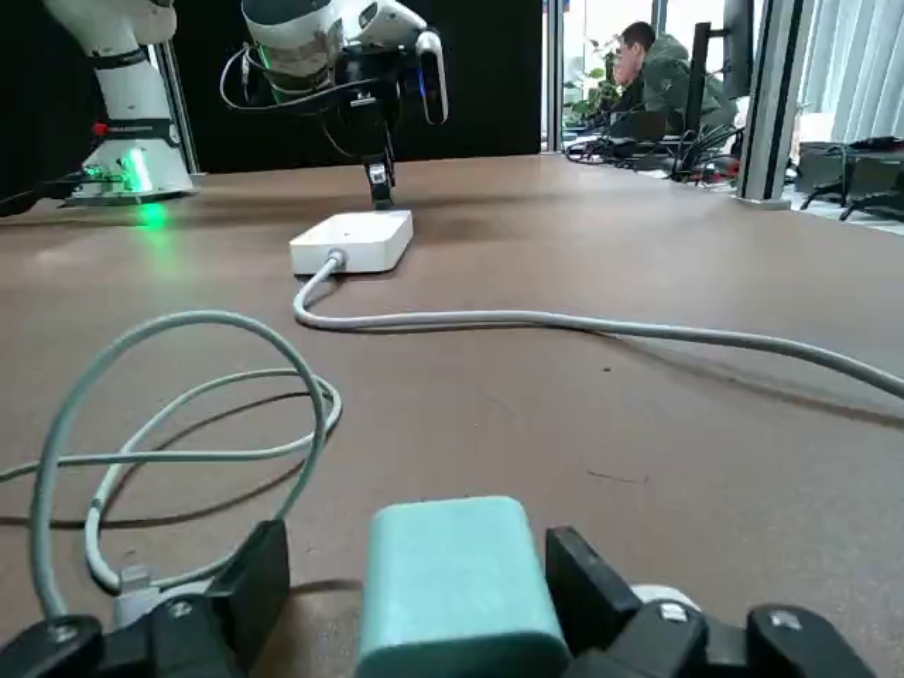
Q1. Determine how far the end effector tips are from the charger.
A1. Approximately 1.9 in

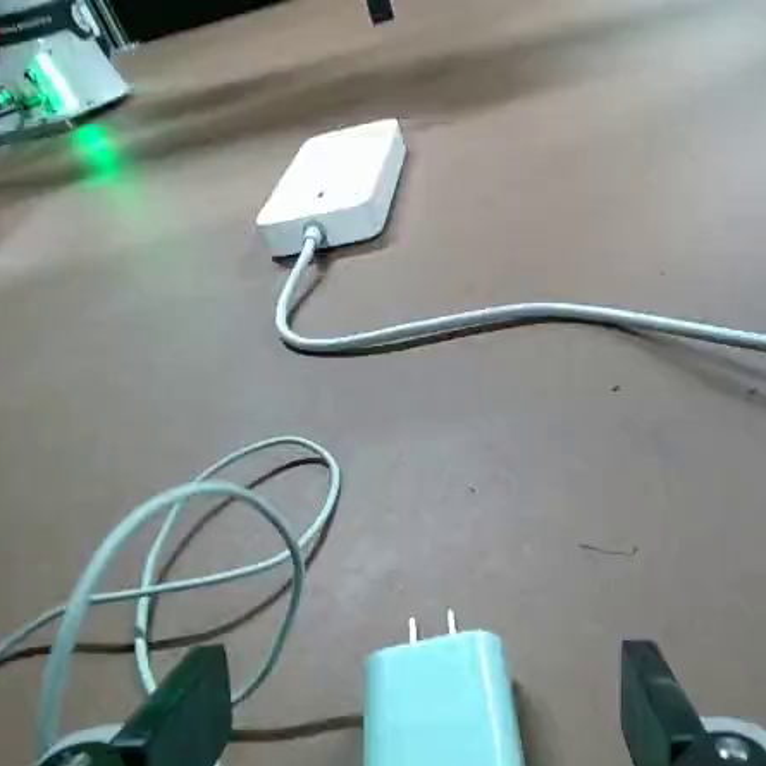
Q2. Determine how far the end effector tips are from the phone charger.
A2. Approximately 1.3 in

